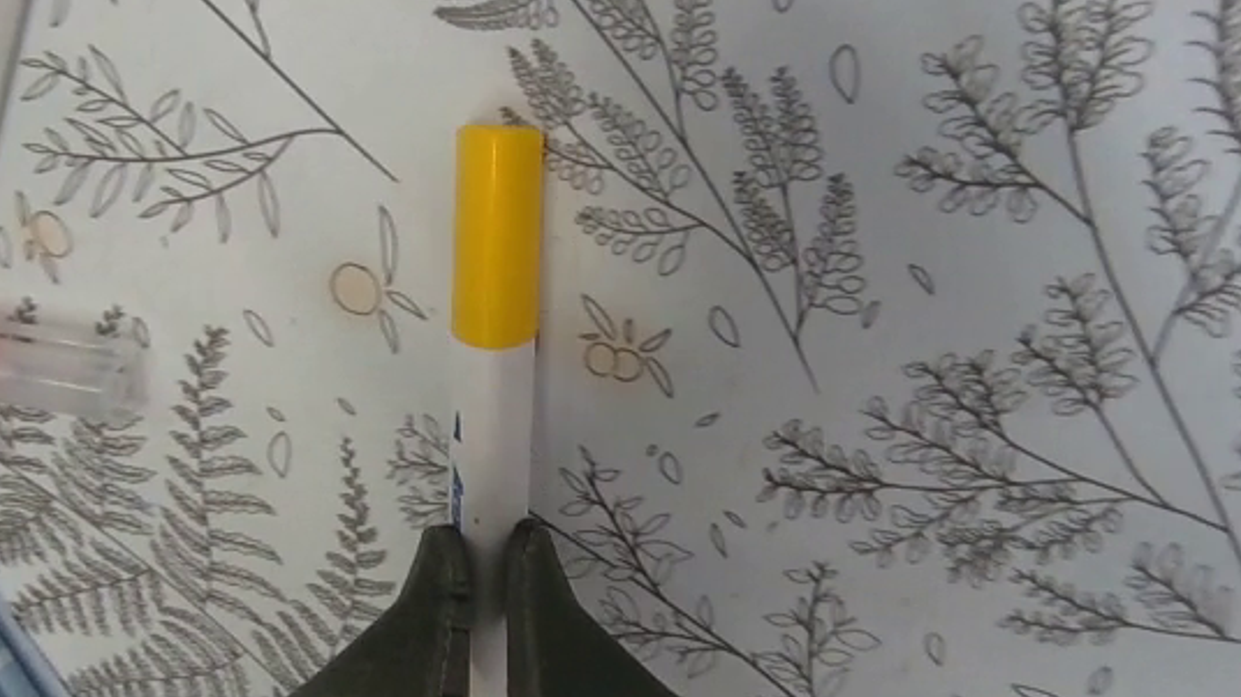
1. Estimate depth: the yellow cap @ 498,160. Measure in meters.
roughly 0.123 meters
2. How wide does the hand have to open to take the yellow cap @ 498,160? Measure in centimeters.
roughly 1.2 centimeters
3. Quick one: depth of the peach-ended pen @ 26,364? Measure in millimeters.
roughly 155 millimeters
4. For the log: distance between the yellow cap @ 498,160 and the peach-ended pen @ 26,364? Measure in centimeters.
roughly 9.1 centimeters
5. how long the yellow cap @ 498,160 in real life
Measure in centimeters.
roughly 3.0 centimeters
